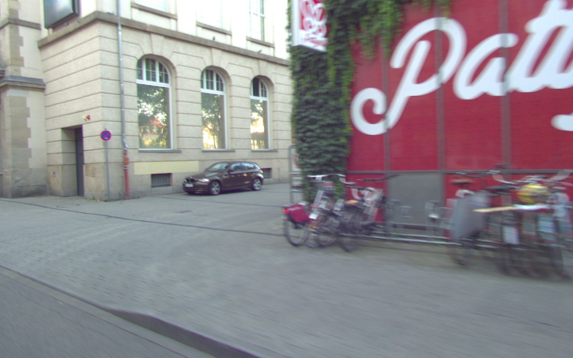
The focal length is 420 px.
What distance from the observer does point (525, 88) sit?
21.0ft

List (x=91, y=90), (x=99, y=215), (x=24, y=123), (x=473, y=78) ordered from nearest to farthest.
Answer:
1. (x=473, y=78)
2. (x=99, y=215)
3. (x=91, y=90)
4. (x=24, y=123)

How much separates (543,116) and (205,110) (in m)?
16.9

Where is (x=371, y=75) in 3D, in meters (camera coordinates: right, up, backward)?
(1.65, 1.96, -8.05)

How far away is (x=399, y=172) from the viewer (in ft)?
25.5

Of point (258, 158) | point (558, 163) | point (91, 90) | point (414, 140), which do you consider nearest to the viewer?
point (558, 163)

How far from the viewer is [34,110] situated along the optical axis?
1939cm

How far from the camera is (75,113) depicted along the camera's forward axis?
1771 cm

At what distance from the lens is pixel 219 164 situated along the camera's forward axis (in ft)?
62.1

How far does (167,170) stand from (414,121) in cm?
1342

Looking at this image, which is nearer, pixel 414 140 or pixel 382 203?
pixel 382 203

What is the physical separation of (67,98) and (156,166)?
492 cm

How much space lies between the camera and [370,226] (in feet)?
24.2

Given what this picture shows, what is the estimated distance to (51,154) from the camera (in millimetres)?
19472

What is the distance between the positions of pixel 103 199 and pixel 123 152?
202 centimetres

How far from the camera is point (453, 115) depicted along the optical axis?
23.3ft

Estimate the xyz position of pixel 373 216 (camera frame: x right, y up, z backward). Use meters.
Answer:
(1.41, -0.59, -6.84)

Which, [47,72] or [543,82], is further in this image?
[47,72]

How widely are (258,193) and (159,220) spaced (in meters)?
8.10

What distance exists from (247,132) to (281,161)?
3.13 meters

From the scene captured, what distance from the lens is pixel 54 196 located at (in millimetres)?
19320

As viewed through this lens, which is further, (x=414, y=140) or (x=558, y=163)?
(x=414, y=140)

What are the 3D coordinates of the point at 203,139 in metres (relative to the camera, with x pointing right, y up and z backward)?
(-4.17, 1.94, -20.88)
